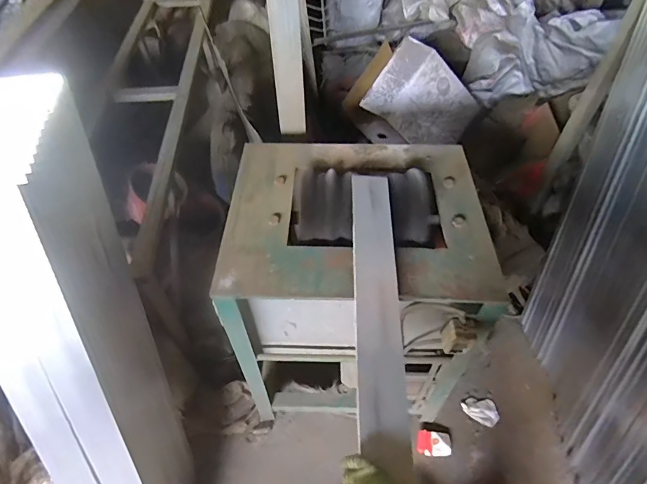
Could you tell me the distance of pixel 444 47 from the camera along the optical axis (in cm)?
222.3

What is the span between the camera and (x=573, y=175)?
153.2cm

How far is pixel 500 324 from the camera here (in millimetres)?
1509

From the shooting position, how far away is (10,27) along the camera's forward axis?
2.11 meters

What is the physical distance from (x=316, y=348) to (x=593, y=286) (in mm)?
869

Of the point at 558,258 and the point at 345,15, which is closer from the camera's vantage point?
the point at 558,258

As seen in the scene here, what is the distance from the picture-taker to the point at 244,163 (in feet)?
3.31

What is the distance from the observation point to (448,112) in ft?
5.70

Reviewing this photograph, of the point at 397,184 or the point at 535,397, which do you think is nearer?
the point at 397,184

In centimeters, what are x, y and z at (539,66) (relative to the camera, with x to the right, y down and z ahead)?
(104.6, -84.9, 196.2)

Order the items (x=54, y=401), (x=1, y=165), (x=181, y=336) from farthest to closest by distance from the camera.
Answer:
(x=181, y=336) > (x=54, y=401) > (x=1, y=165)

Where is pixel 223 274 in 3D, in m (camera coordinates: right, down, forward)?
(-0.200, 0.065, 0.805)

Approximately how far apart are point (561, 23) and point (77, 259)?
241.0cm

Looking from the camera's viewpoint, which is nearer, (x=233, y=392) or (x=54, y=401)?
(x=54, y=401)

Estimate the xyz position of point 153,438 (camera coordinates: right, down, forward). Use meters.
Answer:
(-0.406, 0.470, 0.970)

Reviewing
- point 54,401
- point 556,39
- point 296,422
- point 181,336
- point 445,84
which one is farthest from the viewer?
point 556,39

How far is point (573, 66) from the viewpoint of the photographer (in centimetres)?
197.1

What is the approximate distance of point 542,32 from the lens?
203.5 centimetres

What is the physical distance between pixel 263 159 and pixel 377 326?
0.54m

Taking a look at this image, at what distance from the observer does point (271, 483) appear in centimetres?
125.6

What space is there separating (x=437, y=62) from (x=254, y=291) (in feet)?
4.42

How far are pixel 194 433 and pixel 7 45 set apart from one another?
7.155ft

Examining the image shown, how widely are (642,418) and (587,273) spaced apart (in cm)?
41.6
